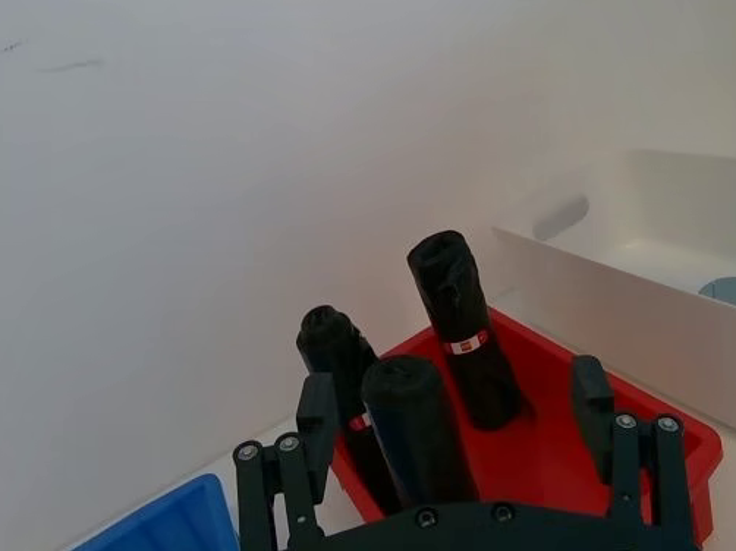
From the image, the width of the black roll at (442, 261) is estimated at 0.039 m.
